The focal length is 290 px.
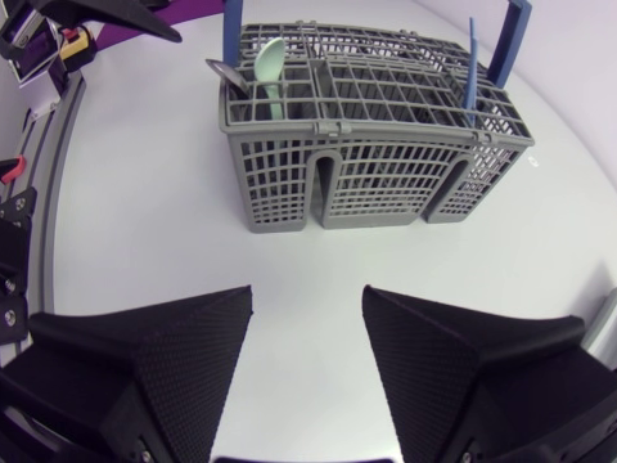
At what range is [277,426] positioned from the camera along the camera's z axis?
17.4 centimetres

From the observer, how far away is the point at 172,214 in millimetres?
249

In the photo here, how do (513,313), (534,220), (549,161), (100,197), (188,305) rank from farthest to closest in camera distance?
(549,161) → (534,220) → (100,197) → (513,313) → (188,305)

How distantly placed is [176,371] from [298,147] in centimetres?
13.2

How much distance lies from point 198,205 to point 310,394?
18.6cm

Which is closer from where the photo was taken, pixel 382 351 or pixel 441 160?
pixel 382 351

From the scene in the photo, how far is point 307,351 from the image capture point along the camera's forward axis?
0.666 ft

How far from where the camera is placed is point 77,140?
28.9cm

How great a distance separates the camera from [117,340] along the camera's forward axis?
0.149ft

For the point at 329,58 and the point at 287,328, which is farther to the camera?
the point at 287,328

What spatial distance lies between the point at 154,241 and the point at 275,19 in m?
0.499

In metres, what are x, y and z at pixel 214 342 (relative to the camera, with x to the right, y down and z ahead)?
(-0.029, 0.034, 0.082)

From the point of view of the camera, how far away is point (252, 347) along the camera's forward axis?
0.660ft

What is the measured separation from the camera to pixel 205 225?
0.246 m

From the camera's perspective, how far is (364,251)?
0.244 meters

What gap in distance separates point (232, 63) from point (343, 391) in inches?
9.41

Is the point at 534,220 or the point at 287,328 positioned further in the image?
the point at 534,220

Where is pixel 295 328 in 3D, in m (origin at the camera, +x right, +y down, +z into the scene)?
(-0.010, 0.073, 0.210)

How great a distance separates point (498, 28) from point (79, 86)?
88.8cm

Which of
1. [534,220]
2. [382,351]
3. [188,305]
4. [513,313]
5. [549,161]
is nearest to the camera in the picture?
[188,305]

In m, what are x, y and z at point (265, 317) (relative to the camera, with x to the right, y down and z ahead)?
(-0.032, 0.065, 0.213)

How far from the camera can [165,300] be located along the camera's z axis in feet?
0.693
